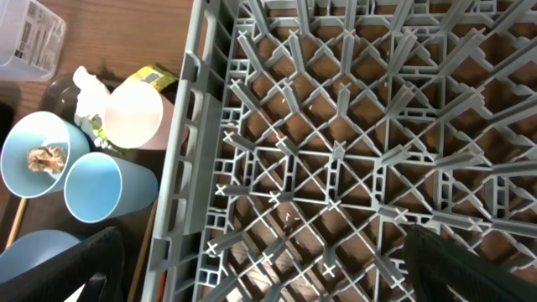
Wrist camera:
With respect to the gripper, is the pale pink cup located on the left or on the right? left
What is the projected distance from the fingertips to the pale pink cup along the approach direction? Measure in metres. Roughly is fine. Leave out the unit. 0.22
